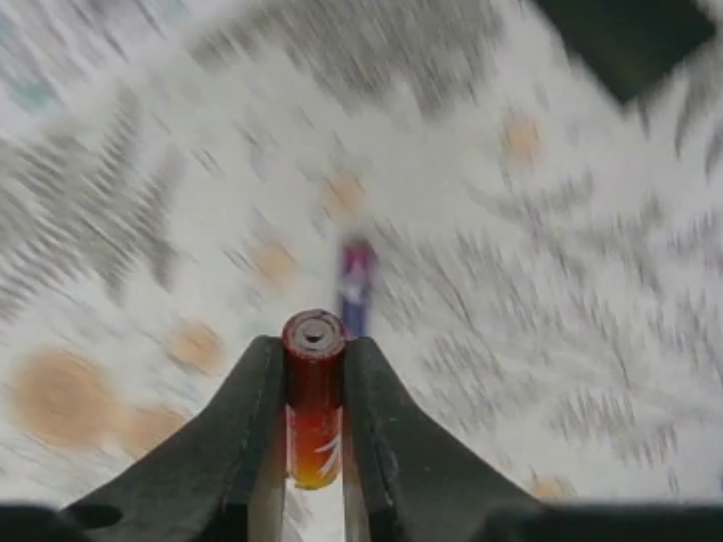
In this photo, does the orange-red battery at (313,431) lie less than 0.26 m from the point the shot was taken from?
yes

In this photo, does pixel (311,515) lie less than 0.14 m from the point the shot was taken from?
no

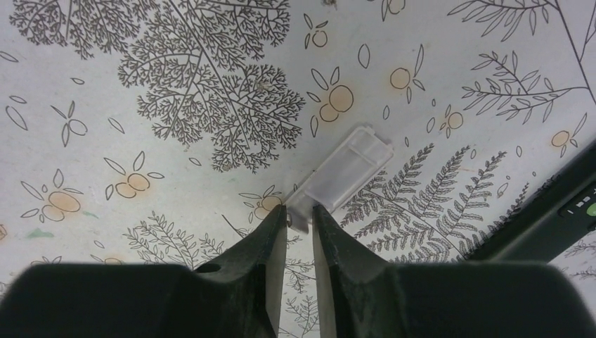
In this photo, does the translucent white battery cover at (344,171) lie less than 0.091 m from the point the shot was taken from?
no

In this photo, does pixel (45,46) lie less than 0.041 m from the point the shot was taken from?
no

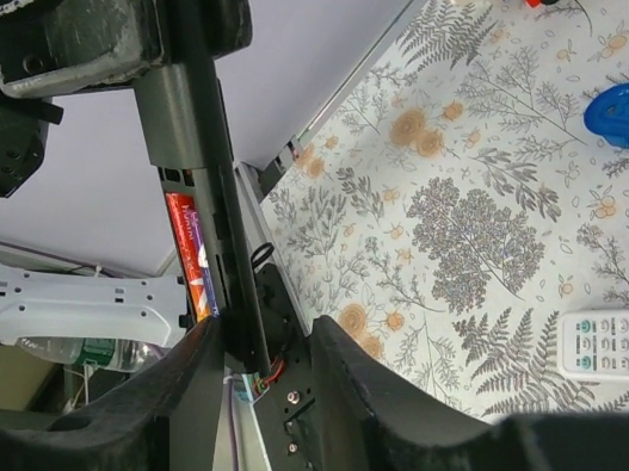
In this photo, does the orange-red battery at (186,245) lie less than 0.08 m from the point the shot was taken from?
no

In this photo, does pixel (504,155) lie less than 0.2 m from the point the shot was taken from?
no

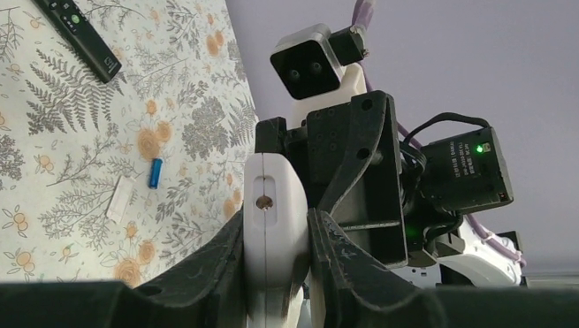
In this photo, does pixel (166,38) lie less than 0.3 m from the point the shot was taken from?
no

In this photo, does the black remote at (59,11) lie less than 0.2 m from the point the shot was taken from?
no

